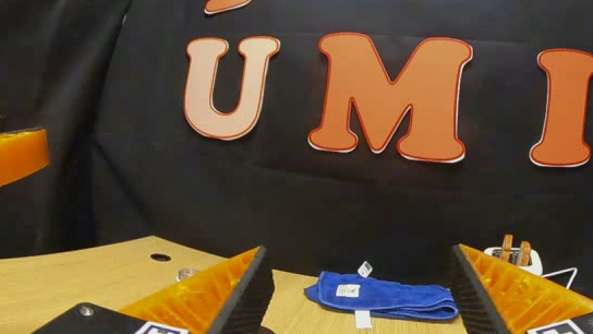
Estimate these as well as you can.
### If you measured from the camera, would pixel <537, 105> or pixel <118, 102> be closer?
Pixel <537, 105>.

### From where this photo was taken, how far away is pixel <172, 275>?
~767 millimeters.

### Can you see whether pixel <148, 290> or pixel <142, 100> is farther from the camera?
Pixel <142, 100>.

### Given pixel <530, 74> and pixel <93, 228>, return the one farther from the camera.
Pixel <93, 228>.

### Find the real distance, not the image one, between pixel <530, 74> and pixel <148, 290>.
~980 millimeters.

